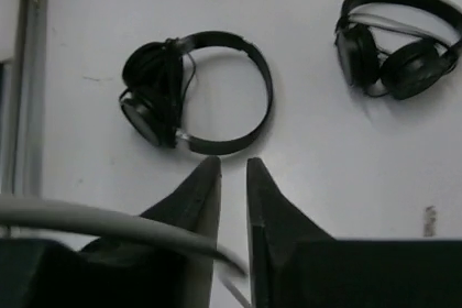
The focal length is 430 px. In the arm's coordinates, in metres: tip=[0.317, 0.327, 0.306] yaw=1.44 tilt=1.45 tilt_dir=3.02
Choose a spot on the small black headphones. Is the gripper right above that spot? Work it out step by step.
Small black headphones: at (417, 65)
Spot straight below the gripper: (272, 306)
Error right in the image ≈ 0.154 m
Error up in the image ≈ 0.213 m
Image right, in the arm's axes = (cos(yaw), sin(yaw)) = (cos(1.44), sin(1.44)) = (0.130, 0.991)
Image up, in the arm's axes = (-sin(yaw), cos(yaw)) = (-0.991, 0.130)
Move = error right * image right + error up * image up = 0.154 * (0.130, 0.991) + 0.213 * (-0.991, 0.130) = (-0.191, 0.180) m
Target = tip + move = (0.317, 0.327) + (-0.191, 0.180) = (0.126, 0.507) m
Distance to move = sqrt((-0.191)^2 + 0.180^2) = 0.262 m
Lined up (within 0.02 m)? 0.262 >= 0.02, so no
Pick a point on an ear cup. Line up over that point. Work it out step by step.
Ear cup: at (358, 53)
Spot straight below the gripper: (272, 306)
Error right in the image ≈ 0.098 m
Error up in the image ≈ 0.237 m
Image right, in the arm's axes = (cos(yaw), sin(yaw)) = (cos(1.44), sin(1.44)) = (0.130, 0.991)
Image up, in the arm's axes = (-sin(yaw), cos(yaw)) = (-0.991, 0.130)
Move = error right * image right + error up * image up = 0.098 * (0.130, 0.991) + 0.237 * (-0.991, 0.130) = (-0.222, 0.128) m
Target = tip + move = (0.317, 0.327) + (-0.222, 0.128) = (0.095, 0.455) m
Distance to move = sqrt((-0.222)^2 + 0.128^2) = 0.256 m
Lined up already (within 0.02 m)? 0.256 >= 0.02, so no
